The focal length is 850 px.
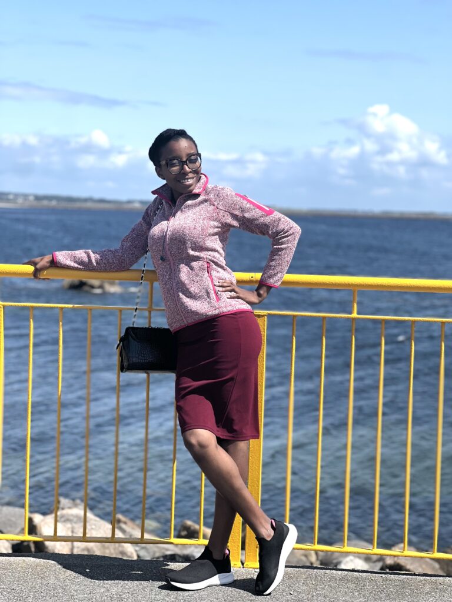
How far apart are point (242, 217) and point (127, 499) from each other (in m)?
8.56

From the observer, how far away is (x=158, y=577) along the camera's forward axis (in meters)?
4.05

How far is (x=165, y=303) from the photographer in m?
3.95

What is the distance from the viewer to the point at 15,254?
196ft

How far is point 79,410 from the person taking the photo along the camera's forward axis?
50.0ft

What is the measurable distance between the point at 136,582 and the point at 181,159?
6.47 feet

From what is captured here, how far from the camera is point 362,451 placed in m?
14.6

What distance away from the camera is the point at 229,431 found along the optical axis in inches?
153

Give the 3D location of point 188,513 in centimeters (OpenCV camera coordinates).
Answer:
(-50, 280, 1121)

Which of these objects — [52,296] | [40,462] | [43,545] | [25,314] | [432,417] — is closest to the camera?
[43,545]

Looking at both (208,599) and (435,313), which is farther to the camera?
(435,313)

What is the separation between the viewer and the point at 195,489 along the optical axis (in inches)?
478

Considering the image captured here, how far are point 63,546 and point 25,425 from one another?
678 cm

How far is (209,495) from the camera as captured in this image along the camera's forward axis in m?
12.0

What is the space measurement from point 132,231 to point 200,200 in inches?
17.2

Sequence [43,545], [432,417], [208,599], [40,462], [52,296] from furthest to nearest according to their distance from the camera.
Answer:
1. [52,296]
2. [432,417]
3. [40,462]
4. [43,545]
5. [208,599]

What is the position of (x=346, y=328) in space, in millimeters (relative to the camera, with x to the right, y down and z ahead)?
(4436, 1004, 31250)

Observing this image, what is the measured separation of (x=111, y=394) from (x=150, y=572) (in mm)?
12630

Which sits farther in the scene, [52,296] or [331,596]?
[52,296]

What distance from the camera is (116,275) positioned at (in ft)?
13.9

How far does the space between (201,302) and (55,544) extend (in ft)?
16.2

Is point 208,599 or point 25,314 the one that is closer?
point 208,599

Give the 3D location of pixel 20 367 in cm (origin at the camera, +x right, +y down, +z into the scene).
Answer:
(-451, 145, 1869)
